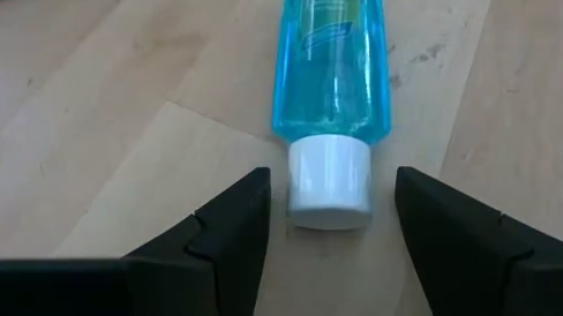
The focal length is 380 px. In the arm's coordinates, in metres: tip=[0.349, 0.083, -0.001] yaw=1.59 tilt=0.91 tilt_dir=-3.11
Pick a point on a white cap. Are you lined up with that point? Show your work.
White cap: pixel (328, 178)
Going straight down, the gripper lands at: (331, 179)
Offset right in the image: about -0.002 m
Offset up in the image: about -0.006 m
Image right, in the arm's axes = (cos(yaw), sin(yaw)) = (cos(1.59), sin(1.59)) = (-0.019, 1.000)
Image up, in the arm's axes = (-sin(yaw), cos(yaw)) = (-1.000, -0.019)
Move = offset right * image right + offset up * image up = -0.002 * (-0.019, 1.000) + (-0.006) * (-1.000, -0.019) = (0.006, -0.002) m
Target = tip + move = (0.349, 0.083) + (0.006, -0.002) = (0.355, 0.081) m
Distance to move = sqrt(0.006^2 + (-0.002)^2) = 0.006 m
Lined up (within 0.02 m)? 0.006 < 0.02, so yes
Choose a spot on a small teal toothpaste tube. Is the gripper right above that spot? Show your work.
Small teal toothpaste tube: pixel (328, 53)
Going straight down, the gripper lands at: (331, 179)
Offset right in the image: about 0.000 m
Offset up in the image: about 0.030 m
Image right, in the arm's axes = (cos(yaw), sin(yaw)) = (cos(1.59), sin(1.59)) = (-0.019, 1.000)
Image up, in the arm's axes = (-sin(yaw), cos(yaw)) = (-1.000, -0.019)
Move = offset right * image right + offset up * image up = 0.000 * (-0.019, 1.000) + 0.030 * (-1.000, -0.019) = (-0.030, -0.001) m
Target = tip + move = (0.349, 0.083) + (-0.030, -0.001) = (0.319, 0.082) m
Distance to move = sqrt((-0.030)^2 + (-0.001)^2) = 0.030 m
Lined up (within 0.02 m)? 0.030 >= 0.02, so no
